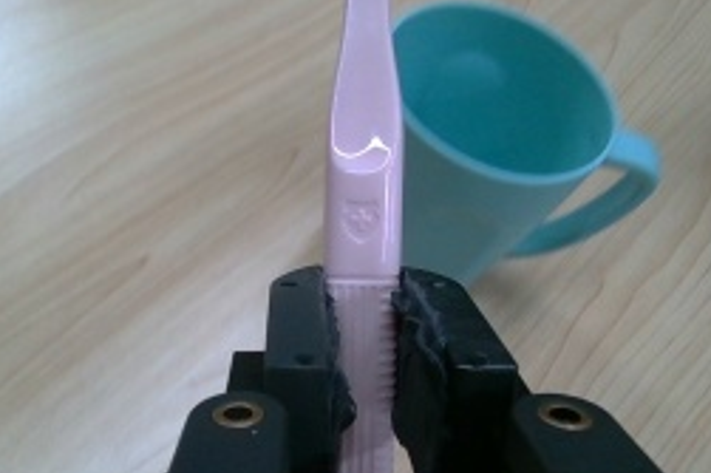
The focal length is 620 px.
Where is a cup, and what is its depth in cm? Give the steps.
Position in the image: (514, 131)
Opposite edges: (523, 15), (532, 252)
Apparent span = sqrt((532 - 523)^2 + (252 - 15)^2) = 237 px
Physical span: about 9.9 cm
Depth = focal length * physical span / apparent span = 620 * 9.9 / 237 = 25.9 cm
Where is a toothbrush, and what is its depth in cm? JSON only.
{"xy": [363, 109], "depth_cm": 8.6}
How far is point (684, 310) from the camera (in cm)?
31.4
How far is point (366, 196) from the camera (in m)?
0.087
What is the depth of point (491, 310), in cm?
29.1
